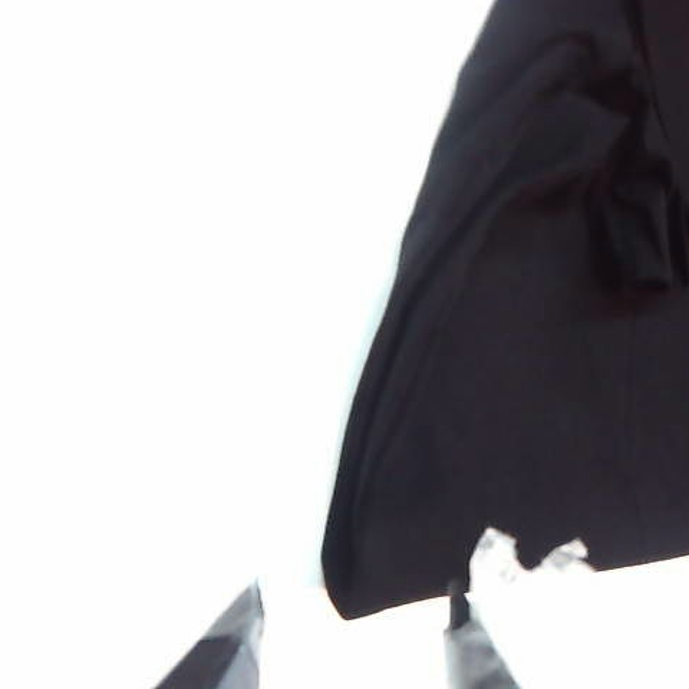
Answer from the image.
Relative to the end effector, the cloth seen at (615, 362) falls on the right.
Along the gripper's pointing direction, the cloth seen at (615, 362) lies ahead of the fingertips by 0.150m.
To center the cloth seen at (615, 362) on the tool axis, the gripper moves 0.082m right and 0.046m down.
